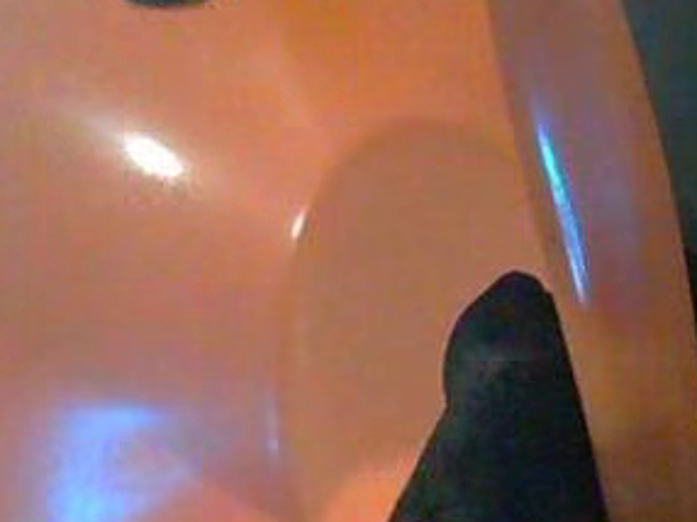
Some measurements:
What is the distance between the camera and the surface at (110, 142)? 218 mm
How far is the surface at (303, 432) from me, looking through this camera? 211 mm
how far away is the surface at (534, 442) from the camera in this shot 63 mm
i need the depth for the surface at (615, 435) 60 mm
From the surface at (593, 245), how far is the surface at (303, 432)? 157 mm
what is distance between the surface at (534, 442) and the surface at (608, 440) 5 mm
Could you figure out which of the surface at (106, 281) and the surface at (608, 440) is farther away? the surface at (106, 281)
